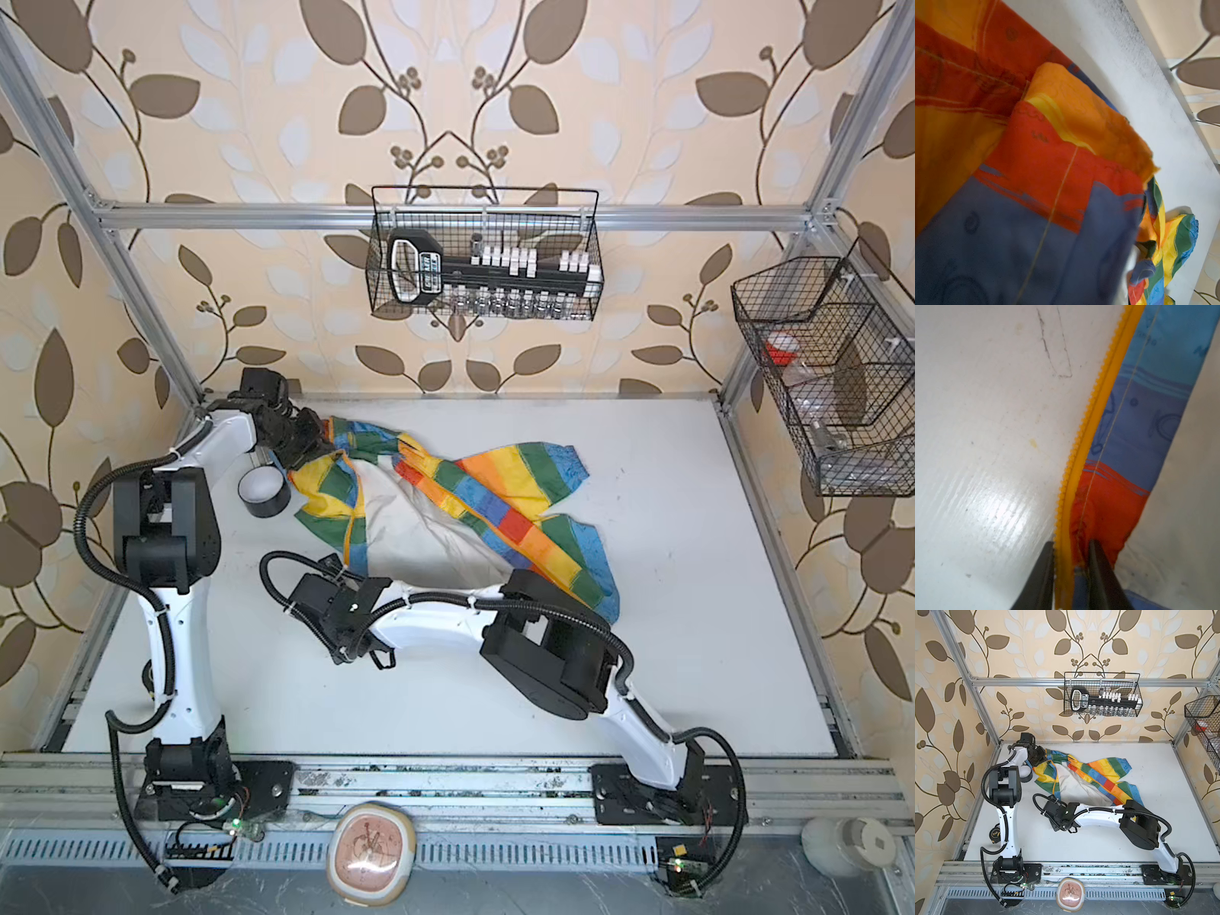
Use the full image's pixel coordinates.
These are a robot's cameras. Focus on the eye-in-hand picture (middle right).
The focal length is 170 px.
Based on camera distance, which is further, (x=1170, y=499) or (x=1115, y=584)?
(x=1170, y=499)

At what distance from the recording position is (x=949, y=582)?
0.101 m

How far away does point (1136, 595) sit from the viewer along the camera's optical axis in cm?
9.3

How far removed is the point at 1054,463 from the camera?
0.097 metres

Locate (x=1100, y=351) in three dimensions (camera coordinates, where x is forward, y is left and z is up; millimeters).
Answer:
(95, -19, 56)

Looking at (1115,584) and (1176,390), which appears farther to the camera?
(1176,390)

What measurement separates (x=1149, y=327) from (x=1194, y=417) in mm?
50

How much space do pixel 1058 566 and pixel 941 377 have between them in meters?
0.117

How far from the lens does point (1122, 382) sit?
8.8 centimetres

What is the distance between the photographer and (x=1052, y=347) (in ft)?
0.315

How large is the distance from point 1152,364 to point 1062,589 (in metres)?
0.118

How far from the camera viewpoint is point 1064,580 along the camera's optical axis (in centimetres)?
8.8

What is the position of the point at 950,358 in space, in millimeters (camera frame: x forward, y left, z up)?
(99, 67, 54)

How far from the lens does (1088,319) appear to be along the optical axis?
0.095 metres

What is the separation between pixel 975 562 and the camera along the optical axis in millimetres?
100

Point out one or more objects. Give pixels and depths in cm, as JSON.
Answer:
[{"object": "orange zipper", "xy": [1088, 437], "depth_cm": 9.1}]

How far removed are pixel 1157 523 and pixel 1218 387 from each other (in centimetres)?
7.7
